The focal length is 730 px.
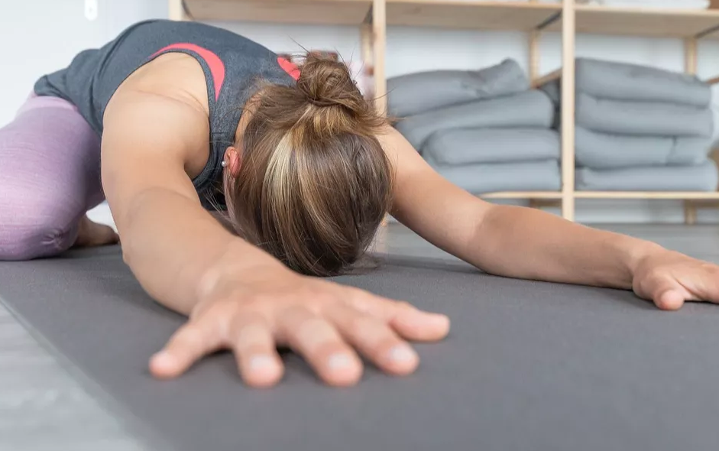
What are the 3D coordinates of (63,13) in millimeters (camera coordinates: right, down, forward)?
(-1169, -840, 2937)

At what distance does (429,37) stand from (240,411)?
2740 mm

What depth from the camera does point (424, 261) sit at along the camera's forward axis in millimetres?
1216

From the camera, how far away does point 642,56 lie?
3052 millimetres

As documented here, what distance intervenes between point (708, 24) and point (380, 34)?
1.38m

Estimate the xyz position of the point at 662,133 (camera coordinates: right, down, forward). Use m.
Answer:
(1.15, -0.35, 2.69)

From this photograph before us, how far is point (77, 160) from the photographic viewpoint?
1270 mm

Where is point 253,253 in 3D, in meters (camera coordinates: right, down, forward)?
(-0.08, 0.02, 0.55)

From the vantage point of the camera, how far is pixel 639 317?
64 centimetres

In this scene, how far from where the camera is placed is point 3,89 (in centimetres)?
293

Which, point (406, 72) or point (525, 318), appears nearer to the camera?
point (525, 318)

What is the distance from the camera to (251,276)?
509 millimetres

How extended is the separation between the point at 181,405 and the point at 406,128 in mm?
2253

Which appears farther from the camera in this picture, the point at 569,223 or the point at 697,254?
the point at 697,254

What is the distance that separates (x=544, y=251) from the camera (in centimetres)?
87

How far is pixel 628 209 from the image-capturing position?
309cm

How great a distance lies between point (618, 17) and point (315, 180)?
2328 mm

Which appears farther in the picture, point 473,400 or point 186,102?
point 186,102

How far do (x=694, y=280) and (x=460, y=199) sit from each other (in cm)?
32

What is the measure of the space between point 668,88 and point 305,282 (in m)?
2.55

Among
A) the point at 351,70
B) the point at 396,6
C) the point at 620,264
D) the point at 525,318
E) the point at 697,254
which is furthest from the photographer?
the point at 396,6

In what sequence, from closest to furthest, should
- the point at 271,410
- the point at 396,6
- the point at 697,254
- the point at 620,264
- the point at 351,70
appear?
the point at 271,410
the point at 620,264
the point at 351,70
the point at 697,254
the point at 396,6

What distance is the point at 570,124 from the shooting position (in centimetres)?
261
